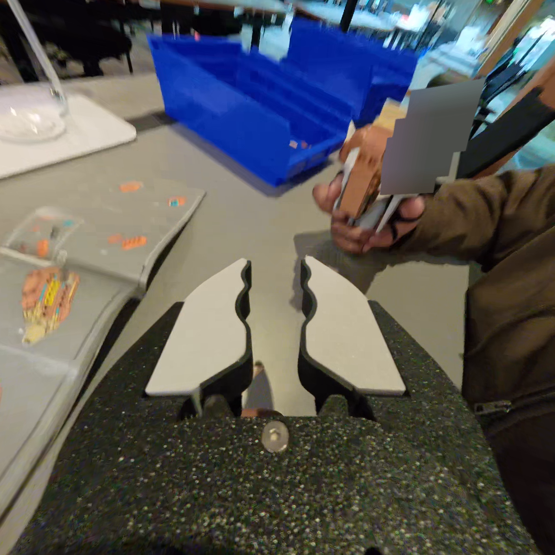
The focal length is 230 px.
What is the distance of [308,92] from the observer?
0.450 m

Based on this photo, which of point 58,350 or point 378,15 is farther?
point 378,15

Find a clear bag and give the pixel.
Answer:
[45, 234]

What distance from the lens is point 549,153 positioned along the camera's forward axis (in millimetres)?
3745

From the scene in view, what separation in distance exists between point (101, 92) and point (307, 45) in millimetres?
508

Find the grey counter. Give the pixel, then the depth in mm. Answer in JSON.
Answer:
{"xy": [240, 216], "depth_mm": 327}

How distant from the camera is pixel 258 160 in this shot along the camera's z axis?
370 millimetres

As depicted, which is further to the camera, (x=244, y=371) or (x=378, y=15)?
(x=378, y=15)

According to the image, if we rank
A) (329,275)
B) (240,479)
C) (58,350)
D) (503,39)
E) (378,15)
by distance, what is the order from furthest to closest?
(378,15) > (503,39) > (58,350) > (329,275) > (240,479)

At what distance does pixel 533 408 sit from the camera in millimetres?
208

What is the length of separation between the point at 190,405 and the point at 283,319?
0.625 feet

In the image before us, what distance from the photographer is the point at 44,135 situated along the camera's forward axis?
30.9 centimetres

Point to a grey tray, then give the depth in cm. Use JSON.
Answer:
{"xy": [168, 240], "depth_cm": 24.8}

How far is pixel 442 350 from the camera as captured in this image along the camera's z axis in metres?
0.280

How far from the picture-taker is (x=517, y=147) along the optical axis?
0.711 metres

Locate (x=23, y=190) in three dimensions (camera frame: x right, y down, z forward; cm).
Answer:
(-28.7, -9.9, 26.3)

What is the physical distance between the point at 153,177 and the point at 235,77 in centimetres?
35.4

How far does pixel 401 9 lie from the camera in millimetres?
4649

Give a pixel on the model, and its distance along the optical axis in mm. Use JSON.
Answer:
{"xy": [360, 177], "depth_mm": 170}

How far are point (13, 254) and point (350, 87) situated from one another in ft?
2.313

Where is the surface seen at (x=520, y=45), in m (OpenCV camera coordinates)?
(4.184, -4.004, 4.015)
